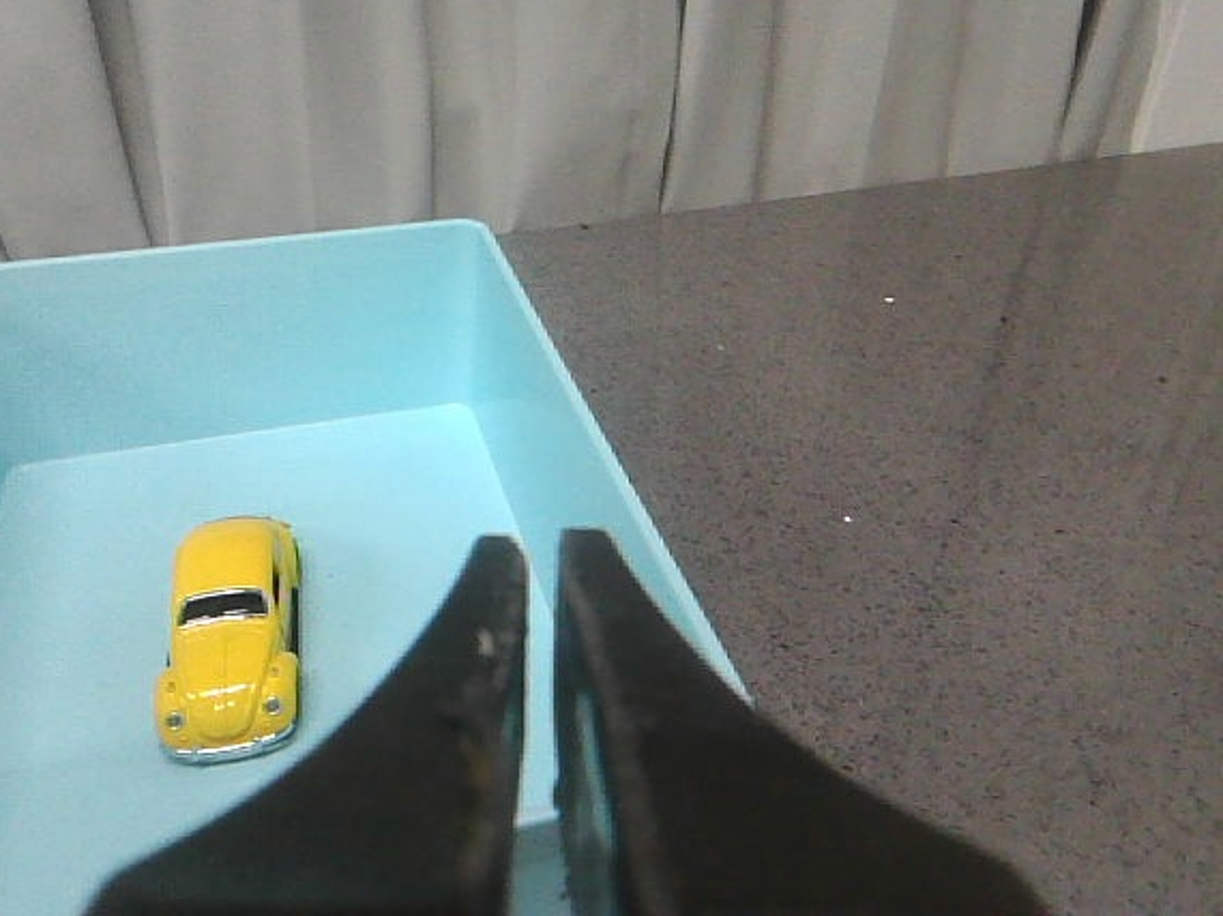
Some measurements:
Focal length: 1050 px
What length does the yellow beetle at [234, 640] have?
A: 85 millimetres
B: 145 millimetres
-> A
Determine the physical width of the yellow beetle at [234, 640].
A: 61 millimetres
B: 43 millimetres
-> B
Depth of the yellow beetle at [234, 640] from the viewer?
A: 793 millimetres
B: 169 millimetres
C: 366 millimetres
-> C
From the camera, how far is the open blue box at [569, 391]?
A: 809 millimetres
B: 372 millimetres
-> B
